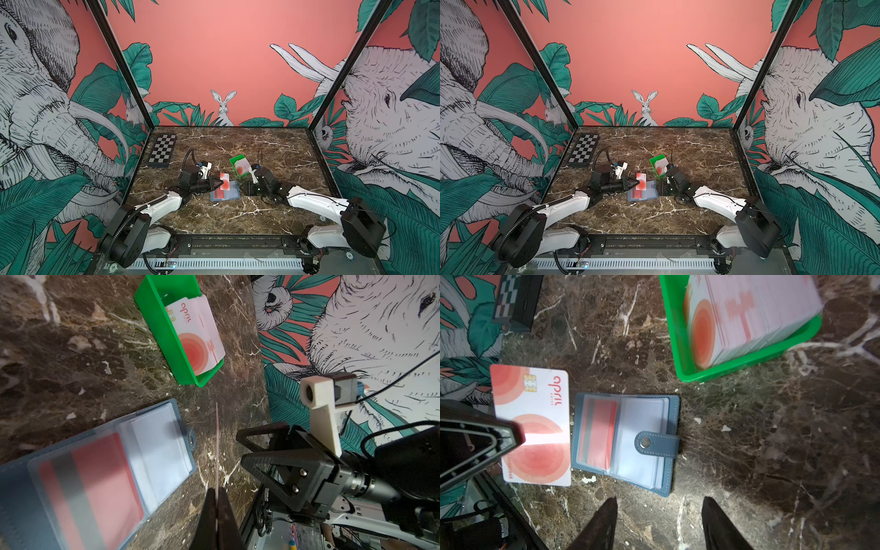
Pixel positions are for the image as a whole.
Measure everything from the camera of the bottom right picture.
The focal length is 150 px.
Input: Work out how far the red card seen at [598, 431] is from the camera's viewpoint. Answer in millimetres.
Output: 209
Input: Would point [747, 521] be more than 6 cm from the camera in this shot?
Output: yes
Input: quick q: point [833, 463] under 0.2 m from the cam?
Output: yes
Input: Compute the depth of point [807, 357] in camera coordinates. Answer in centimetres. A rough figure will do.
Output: 13
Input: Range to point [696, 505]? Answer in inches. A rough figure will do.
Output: 6
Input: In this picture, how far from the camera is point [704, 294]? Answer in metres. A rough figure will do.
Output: 0.13
